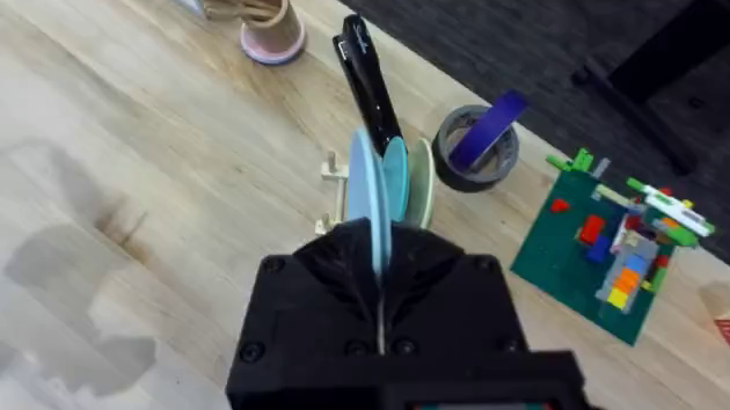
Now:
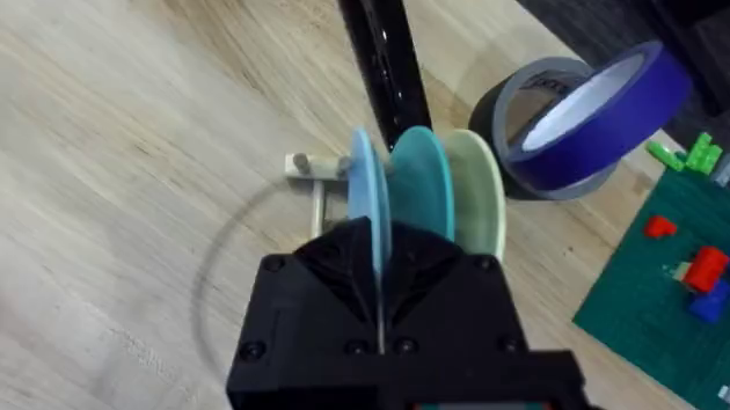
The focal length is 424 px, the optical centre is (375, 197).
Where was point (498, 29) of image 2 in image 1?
[445, 95]
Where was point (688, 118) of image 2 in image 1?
[660, 178]
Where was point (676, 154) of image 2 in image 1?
[566, 162]
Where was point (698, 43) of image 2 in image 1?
[653, 116]
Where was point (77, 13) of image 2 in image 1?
[206, 99]
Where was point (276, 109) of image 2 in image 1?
[315, 145]
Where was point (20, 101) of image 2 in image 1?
[174, 146]
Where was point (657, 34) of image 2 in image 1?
[619, 111]
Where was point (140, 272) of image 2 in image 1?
[236, 240]
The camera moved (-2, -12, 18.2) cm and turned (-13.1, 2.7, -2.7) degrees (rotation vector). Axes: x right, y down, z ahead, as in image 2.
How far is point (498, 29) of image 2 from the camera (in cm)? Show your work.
In image 1: (445, 95)
Lens distortion: small
Corrected for the turn = (445, 95) rotated by (13.1, -2.7, 2.7) degrees = (437, -11)
Shift in x = 437 - 498 = -61 px
Pixels from centre = 437 - 375 = 62 px
Depth = (focal length * move right - pixels from centre * move ahead) / shift = (424 * (-2) - 62 * 18.2) / (-61) = (-848 - 1128.4) / (-61) = -1976.4 / (-61) = 32.4 cm
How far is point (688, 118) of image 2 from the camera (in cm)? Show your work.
In image 1: (660, 178)
Lens distortion: small
Corrected for the turn = (660, 178) rotated by (13.1, -2.7, 2.7) degrees = (643, 94)
Shift in x = 643 - 688 = -45 px
Pixels from centre = 643 - 375 = 268 px
Depth = (focal length * move right - pixels from centre * move ahead) / shift = (424 * (-2) - 268 * 18.2) / (-45) = (-848 - 4877.6) / (-45) = -5725.6 / (-45) = 127.2 cm
